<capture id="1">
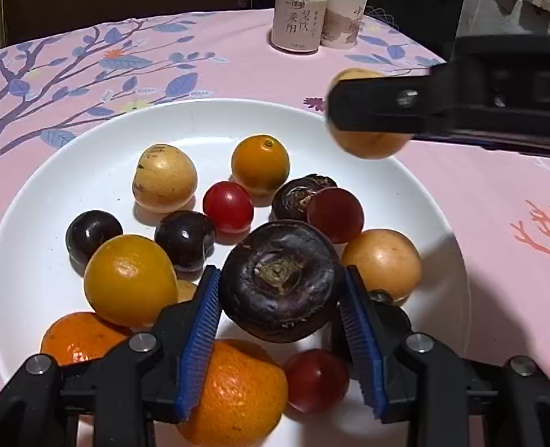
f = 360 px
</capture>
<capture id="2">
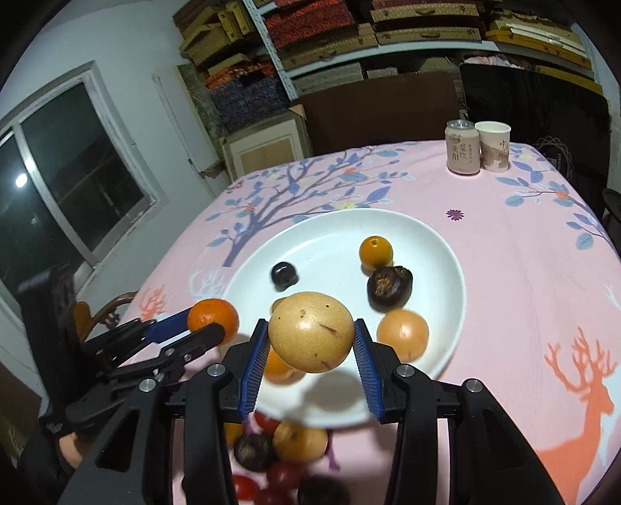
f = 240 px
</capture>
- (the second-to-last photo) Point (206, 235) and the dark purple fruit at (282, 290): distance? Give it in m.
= 0.081
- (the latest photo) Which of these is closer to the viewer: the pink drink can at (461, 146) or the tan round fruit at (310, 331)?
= tan round fruit
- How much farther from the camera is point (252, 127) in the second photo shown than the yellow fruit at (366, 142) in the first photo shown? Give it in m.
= 1.176
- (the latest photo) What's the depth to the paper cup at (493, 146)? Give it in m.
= 0.285
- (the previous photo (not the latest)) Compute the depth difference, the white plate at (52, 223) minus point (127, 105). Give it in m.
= -0.118
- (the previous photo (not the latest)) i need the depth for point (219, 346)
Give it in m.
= 0.121
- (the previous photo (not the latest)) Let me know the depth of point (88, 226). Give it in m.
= 0.166
